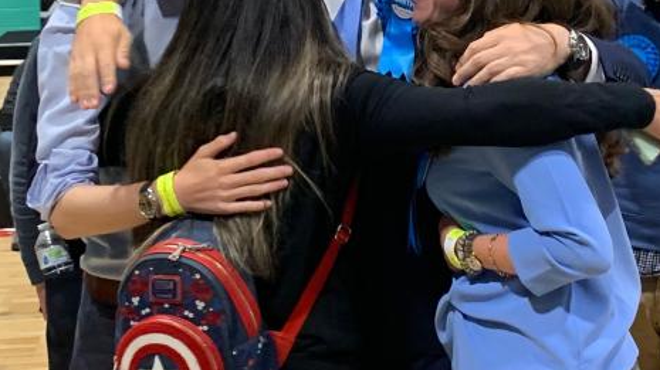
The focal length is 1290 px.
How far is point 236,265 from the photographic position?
5.94 feet

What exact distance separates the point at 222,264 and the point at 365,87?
0.32 m

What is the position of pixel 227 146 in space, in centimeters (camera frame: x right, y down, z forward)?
(-15, -5, 185)

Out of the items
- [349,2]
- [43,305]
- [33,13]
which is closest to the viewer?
[349,2]

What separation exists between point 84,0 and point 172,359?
2.35 ft

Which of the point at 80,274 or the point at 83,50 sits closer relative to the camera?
the point at 83,50

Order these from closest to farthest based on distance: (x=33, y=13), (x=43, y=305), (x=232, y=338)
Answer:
(x=232, y=338) → (x=43, y=305) → (x=33, y=13)

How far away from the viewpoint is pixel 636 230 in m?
3.05

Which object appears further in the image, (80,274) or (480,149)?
(80,274)

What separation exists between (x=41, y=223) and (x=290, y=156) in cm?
116

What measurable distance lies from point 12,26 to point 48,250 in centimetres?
1166

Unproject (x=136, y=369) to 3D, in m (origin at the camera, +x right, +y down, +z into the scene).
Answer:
(-0.26, 0.25, 1.81)

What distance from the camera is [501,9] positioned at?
1.87 m

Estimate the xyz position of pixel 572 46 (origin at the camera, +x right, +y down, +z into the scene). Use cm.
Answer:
(36, -20, 187)

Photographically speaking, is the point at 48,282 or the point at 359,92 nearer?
the point at 359,92

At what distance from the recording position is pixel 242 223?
1826mm

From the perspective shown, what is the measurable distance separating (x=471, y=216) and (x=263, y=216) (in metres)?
0.31

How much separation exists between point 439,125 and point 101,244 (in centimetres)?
72

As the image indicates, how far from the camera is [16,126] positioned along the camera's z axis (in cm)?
282

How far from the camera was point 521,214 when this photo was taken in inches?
73.6

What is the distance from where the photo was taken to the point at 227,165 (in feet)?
5.92

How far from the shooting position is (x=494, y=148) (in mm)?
1804

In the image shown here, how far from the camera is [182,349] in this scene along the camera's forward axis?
1773 mm
